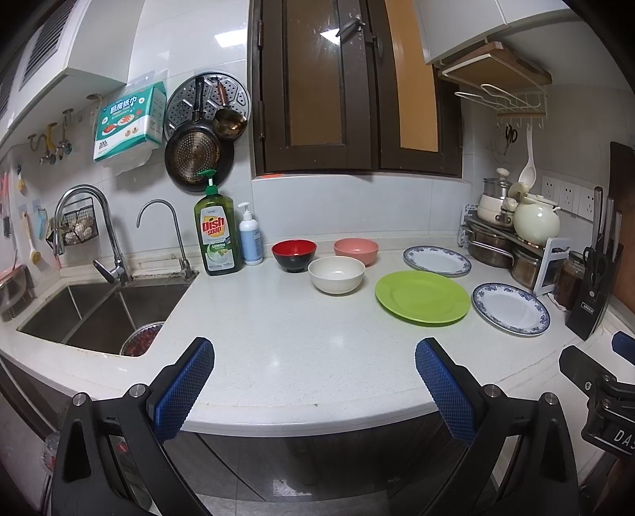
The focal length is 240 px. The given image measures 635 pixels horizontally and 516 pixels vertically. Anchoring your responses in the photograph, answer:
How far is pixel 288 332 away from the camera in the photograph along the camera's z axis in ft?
1.364

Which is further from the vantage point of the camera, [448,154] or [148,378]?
[448,154]

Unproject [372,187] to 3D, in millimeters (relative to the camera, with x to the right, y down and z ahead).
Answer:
(170, -247, 686)

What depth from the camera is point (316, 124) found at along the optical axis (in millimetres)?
642

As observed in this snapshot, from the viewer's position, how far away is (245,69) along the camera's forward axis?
50.0 centimetres

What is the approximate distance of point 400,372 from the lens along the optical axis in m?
0.315

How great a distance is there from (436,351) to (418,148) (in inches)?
32.43

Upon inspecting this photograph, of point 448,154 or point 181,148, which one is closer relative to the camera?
point 181,148

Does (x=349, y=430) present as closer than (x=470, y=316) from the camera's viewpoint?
Yes

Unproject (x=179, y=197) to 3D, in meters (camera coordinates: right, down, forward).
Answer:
(-0.412, -0.222, 0.640)

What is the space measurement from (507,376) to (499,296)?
0.269 m

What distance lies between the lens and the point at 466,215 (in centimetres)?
70.8

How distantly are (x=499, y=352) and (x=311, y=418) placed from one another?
32.8 centimetres

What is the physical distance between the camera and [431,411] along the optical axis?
0.887ft

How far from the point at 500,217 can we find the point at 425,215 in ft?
0.843

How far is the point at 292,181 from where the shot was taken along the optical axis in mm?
663

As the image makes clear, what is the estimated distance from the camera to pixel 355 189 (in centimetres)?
68.6

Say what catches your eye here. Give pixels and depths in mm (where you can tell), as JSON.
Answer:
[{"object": "white counter", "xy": [278, 341], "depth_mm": 394}, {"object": "cream bowl", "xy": [337, 274]}, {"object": "lime-green plate", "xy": [423, 298], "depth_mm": 485}, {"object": "pink bowl", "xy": [355, 250]}, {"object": "green bottle", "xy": [218, 234], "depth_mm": 588}]
